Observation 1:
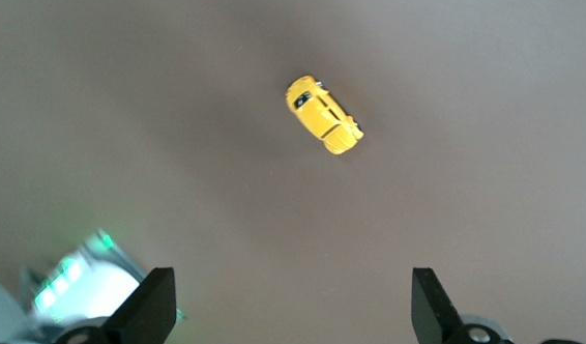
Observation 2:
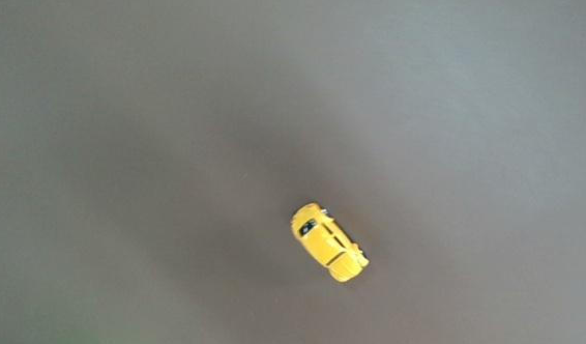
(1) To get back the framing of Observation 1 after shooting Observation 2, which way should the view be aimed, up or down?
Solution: Down
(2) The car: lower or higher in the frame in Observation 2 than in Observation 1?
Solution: Lower
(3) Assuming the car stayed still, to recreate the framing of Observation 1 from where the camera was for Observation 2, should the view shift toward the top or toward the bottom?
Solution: Toward the bottom
